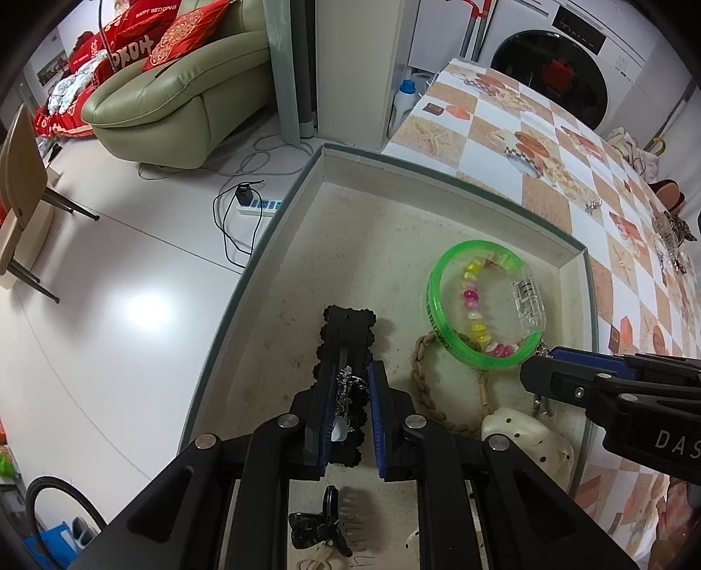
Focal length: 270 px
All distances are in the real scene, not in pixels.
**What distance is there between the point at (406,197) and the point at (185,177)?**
1115 millimetres

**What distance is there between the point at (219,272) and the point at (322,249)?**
717 millimetres

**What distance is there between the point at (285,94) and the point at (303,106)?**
98 millimetres

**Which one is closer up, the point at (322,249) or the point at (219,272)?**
The point at (322,249)

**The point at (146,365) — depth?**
645 millimetres

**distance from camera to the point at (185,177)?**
886 millimetres

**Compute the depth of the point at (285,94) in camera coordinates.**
713 millimetres

